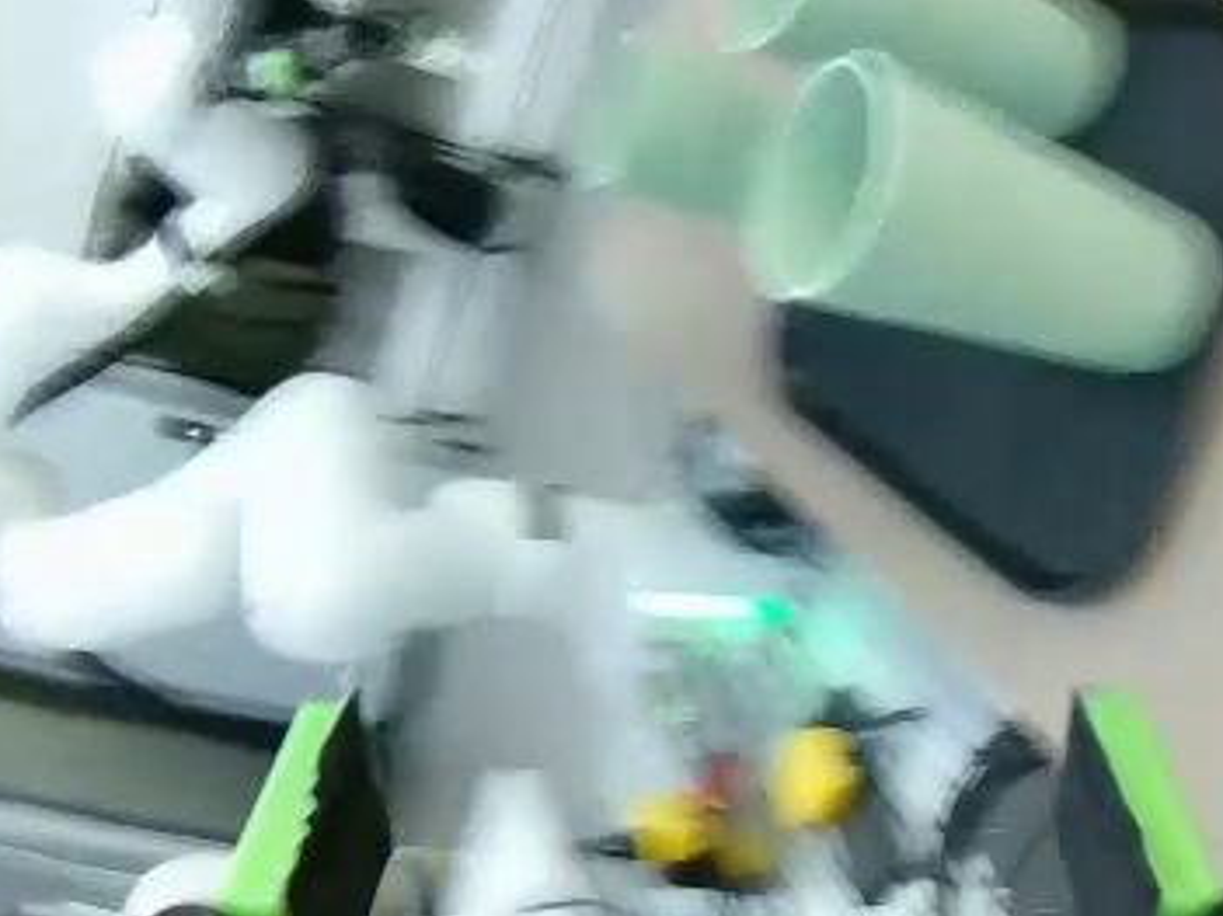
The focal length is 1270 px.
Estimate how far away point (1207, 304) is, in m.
0.462
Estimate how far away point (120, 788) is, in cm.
433.7
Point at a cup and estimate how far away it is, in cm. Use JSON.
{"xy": [911, 207], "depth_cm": 39.4}
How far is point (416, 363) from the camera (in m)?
4.409
